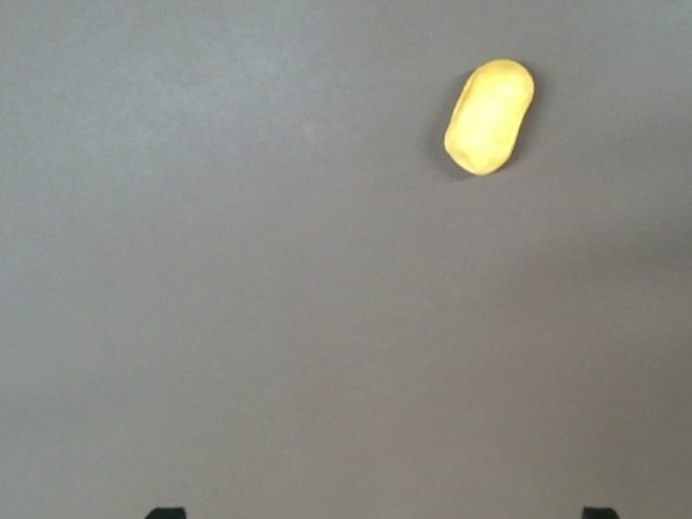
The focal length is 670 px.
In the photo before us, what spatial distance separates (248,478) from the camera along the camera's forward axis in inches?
27.11

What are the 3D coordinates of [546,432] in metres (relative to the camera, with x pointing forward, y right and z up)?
(0.623, 0.196, -0.168)

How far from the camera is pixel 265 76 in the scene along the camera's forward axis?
0.600m

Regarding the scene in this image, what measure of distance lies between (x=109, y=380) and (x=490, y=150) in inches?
17.22

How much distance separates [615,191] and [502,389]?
0.694 ft

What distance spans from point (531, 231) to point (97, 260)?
1.342 ft

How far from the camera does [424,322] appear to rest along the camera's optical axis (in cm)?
62.1

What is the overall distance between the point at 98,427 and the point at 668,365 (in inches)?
22.46

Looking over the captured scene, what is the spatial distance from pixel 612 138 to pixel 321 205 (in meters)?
0.263

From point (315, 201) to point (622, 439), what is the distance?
0.371 meters

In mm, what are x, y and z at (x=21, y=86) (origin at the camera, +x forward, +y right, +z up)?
(639, -286, 152)

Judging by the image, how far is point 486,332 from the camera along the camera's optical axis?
2.011ft

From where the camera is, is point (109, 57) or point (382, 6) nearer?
point (382, 6)

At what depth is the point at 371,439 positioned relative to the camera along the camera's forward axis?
0.656 meters

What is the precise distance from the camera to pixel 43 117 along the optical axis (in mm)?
642

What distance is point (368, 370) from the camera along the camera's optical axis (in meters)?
0.641

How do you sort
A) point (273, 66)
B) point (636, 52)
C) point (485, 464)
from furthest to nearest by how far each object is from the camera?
point (485, 464)
point (273, 66)
point (636, 52)

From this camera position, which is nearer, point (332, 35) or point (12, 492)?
point (332, 35)

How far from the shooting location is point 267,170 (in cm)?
61.7

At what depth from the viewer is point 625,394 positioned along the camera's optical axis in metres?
0.601

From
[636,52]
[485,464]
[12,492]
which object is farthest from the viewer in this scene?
[12,492]

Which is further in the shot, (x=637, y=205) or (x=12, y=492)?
(x=12, y=492)

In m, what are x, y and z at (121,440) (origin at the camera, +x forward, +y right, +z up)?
(0.704, -0.229, -0.187)
